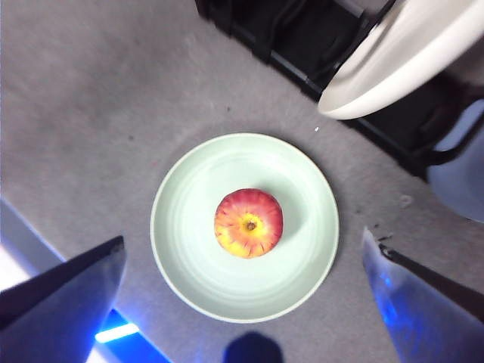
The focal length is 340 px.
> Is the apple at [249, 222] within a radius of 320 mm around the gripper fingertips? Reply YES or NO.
YES
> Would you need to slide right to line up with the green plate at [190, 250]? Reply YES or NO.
NO
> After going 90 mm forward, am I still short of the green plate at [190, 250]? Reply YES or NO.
YES
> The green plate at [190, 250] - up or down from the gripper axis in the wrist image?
down
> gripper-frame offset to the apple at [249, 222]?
right 2 mm / down 83 mm / forward 173 mm
